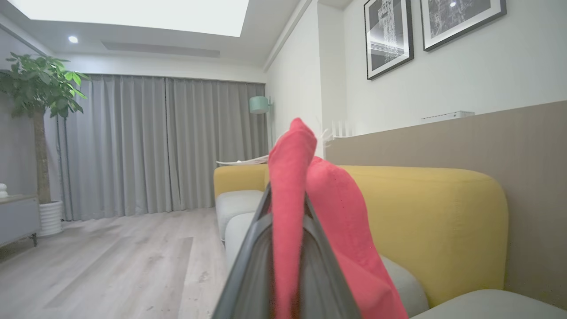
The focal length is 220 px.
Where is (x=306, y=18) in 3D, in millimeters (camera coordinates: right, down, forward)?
(233, -1509, 2129)

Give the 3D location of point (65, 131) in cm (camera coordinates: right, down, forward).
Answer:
(-296.8, -51.3, 280.9)

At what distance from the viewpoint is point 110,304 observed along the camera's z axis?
110.8 cm

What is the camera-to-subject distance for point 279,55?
2.954 m

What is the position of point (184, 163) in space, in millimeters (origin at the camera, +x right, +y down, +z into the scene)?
(-1534, -83, 3326)

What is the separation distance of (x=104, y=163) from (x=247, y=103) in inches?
89.91

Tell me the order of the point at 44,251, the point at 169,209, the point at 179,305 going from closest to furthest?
the point at 179,305
the point at 44,251
the point at 169,209

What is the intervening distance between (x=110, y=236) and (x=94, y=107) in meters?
1.925

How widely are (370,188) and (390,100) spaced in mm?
903

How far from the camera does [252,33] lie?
8.927ft

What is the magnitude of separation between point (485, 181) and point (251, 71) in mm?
3563

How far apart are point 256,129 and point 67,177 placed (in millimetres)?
2752

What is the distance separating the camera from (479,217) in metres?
0.658

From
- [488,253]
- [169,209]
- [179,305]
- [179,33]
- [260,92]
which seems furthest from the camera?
[260,92]

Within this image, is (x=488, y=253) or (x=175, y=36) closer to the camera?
(x=488, y=253)

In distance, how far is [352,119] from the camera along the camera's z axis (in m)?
1.975

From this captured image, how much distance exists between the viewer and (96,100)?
2932 mm

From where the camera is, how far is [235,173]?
9.360 feet

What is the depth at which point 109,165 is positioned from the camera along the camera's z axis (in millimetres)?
2998

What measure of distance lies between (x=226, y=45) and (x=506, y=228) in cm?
335.9

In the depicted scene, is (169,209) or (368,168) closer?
(368,168)

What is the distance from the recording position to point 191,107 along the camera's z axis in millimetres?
3352
